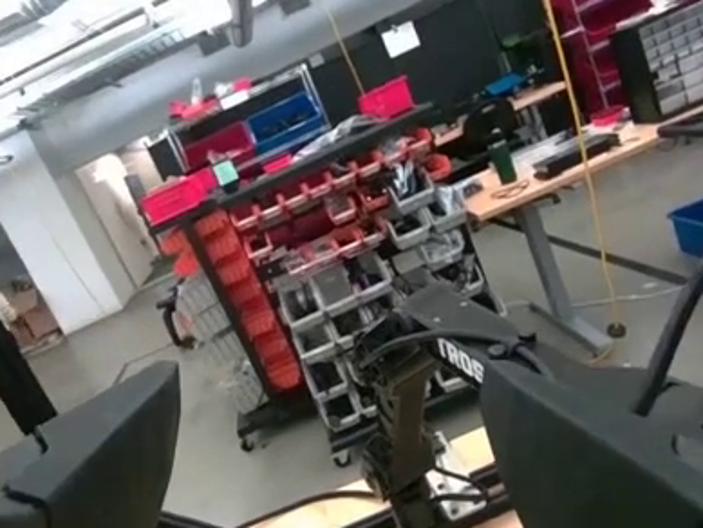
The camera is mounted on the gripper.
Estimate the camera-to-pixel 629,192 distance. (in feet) around 13.6 feet
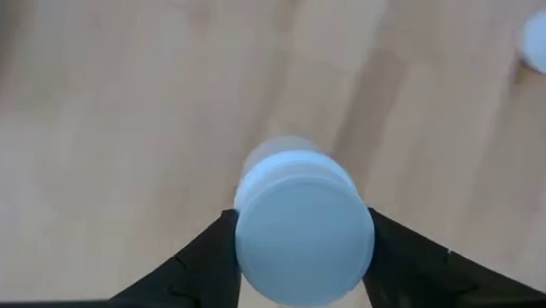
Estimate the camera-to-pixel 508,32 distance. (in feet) around 0.7 feet
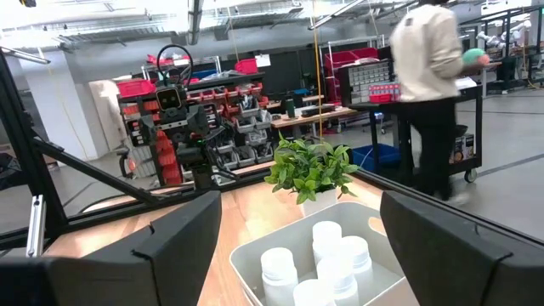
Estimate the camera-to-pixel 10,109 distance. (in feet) around 1.9 feet
